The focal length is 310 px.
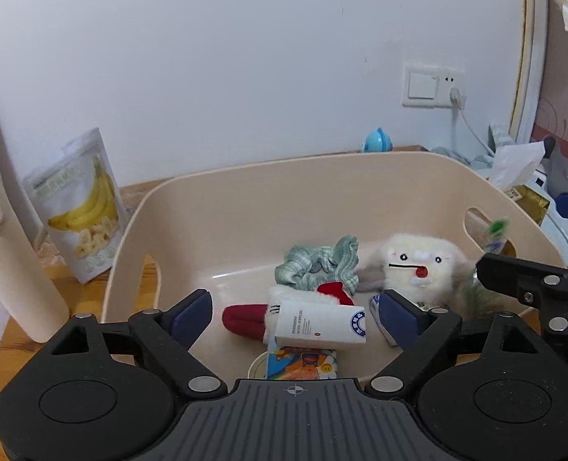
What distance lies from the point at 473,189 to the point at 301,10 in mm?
388

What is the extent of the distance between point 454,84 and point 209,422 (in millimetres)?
720

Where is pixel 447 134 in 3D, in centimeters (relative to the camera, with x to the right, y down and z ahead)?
(37.9, -22.1, 62.4)

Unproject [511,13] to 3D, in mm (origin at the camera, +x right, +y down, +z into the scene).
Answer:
(548, -524, 455)

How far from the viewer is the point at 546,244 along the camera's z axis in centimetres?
16.6

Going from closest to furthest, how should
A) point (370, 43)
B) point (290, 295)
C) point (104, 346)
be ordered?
point (104, 346), point (290, 295), point (370, 43)

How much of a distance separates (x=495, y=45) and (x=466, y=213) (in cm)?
57.6

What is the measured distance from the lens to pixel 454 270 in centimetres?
24.1

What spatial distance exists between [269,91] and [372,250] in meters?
0.322

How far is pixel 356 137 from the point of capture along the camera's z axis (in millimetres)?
575

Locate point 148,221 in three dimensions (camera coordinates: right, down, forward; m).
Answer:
(-0.110, -0.006, 0.236)

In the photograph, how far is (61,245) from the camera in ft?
0.939

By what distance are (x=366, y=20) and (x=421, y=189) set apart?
354mm

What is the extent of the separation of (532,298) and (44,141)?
65.4cm

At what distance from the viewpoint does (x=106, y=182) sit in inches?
13.29

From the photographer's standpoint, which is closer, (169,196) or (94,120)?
(169,196)

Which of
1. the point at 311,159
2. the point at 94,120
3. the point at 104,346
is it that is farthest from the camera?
the point at 94,120

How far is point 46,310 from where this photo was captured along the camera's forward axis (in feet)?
0.782

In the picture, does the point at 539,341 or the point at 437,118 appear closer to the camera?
the point at 539,341

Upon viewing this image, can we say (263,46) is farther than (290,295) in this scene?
Yes

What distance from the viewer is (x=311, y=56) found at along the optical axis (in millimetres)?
464

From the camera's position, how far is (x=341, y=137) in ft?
1.866

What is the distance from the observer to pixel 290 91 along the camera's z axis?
49.4 centimetres
